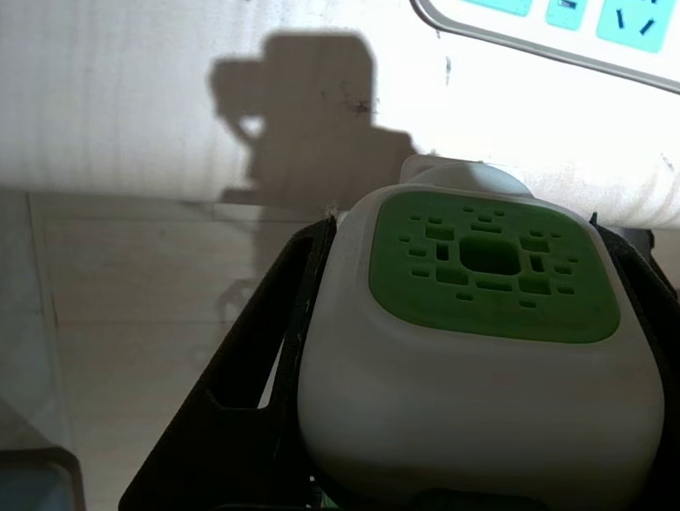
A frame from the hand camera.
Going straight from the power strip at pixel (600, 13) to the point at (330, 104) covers 13.0 cm.
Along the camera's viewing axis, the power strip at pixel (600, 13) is 23.6 cm out.
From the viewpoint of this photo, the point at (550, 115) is 27.5 cm away.
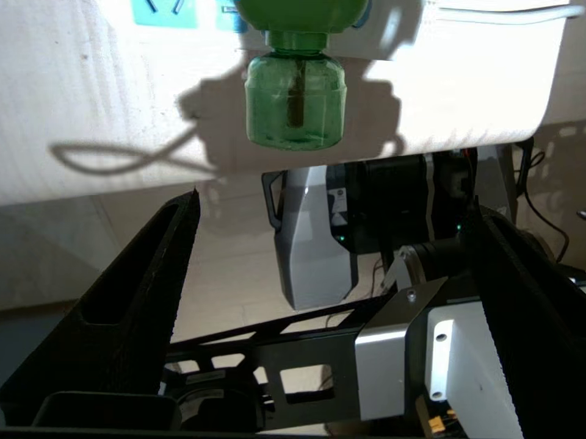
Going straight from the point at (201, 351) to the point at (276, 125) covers 34.6 cm.
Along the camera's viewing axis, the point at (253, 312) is 153.0 cm out.
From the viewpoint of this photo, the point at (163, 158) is 28.2 cm away.
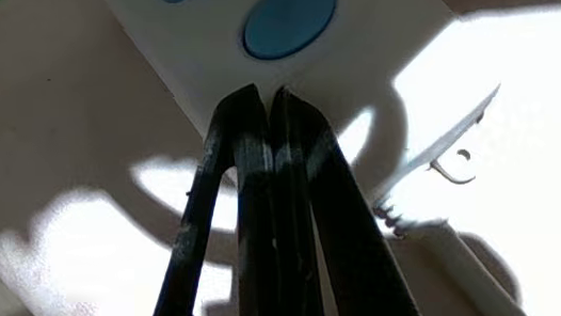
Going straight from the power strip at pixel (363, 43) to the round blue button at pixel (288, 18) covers 1.5 cm.
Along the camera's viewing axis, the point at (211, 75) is 13.7 cm out.
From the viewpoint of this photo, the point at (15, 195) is 14.9 cm away.
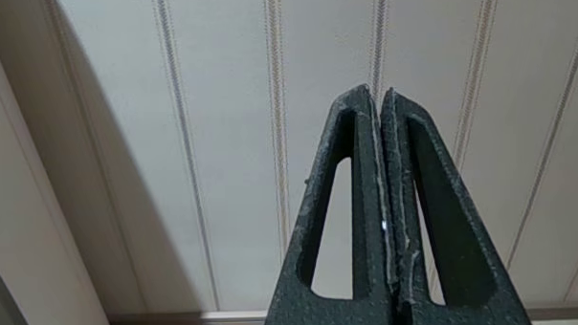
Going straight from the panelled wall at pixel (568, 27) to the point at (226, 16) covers 37.0 cm.
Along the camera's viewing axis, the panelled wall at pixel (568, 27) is 64.3 cm out.
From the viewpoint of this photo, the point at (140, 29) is 71.3 cm away.
